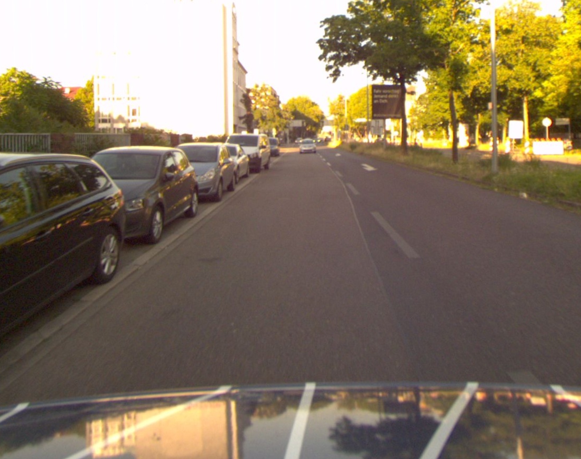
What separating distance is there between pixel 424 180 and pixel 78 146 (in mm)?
11517

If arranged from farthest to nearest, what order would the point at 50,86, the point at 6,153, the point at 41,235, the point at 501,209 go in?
1. the point at 50,86
2. the point at 6,153
3. the point at 501,209
4. the point at 41,235

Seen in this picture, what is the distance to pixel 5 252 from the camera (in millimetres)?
3797

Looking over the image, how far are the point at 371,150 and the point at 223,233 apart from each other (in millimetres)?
29613

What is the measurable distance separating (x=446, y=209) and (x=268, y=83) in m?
70.9

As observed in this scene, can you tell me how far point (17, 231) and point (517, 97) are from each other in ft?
175

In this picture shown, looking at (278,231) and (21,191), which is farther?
(278,231)

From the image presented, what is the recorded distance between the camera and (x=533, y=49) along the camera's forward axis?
43.6 meters

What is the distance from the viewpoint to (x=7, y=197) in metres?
4.03

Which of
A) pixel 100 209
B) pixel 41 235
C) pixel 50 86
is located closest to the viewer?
pixel 41 235

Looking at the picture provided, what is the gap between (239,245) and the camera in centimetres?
784

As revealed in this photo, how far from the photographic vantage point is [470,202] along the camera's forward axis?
11.0 m

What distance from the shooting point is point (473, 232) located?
25.7 ft

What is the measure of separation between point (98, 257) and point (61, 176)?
38.1 inches

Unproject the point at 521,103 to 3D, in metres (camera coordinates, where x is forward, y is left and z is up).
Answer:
(48.79, -24.78, 13.34)

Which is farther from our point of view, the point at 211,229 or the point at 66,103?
the point at 66,103

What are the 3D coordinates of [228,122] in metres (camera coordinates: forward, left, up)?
(71.07, 9.33, 16.16)

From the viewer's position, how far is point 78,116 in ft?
106

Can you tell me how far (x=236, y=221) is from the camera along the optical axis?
32.9 feet

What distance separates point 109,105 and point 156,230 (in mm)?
78454

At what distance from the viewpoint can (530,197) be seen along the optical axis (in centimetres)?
1047

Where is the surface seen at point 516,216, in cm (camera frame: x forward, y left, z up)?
(908, -433, 27)

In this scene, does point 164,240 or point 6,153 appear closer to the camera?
point 164,240
